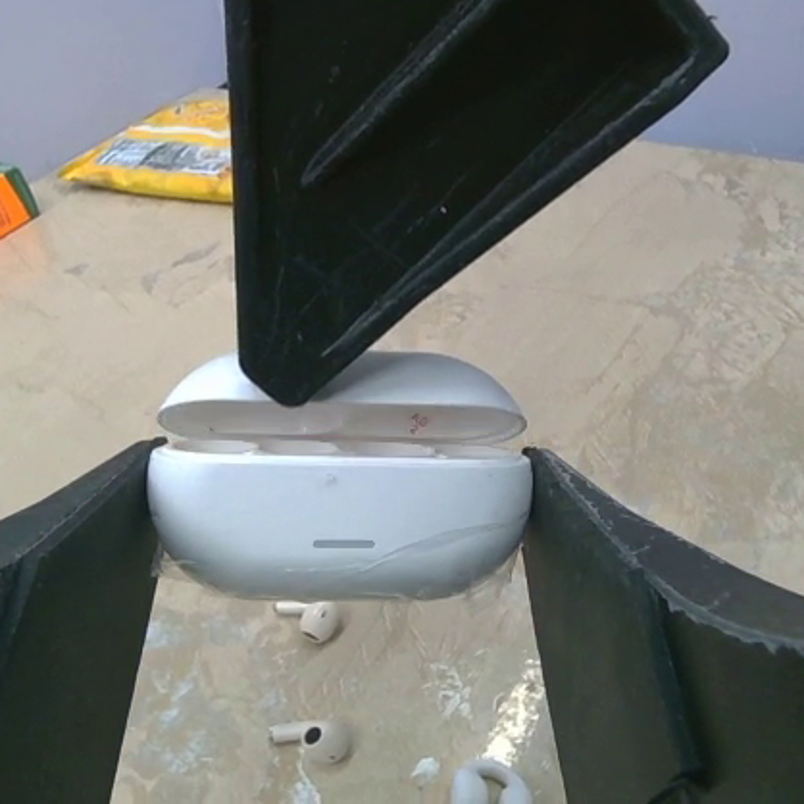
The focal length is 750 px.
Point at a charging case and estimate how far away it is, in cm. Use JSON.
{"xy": [335, 506], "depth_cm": 12.2}
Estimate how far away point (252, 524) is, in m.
0.121
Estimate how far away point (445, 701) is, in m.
0.287
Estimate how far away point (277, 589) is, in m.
0.125
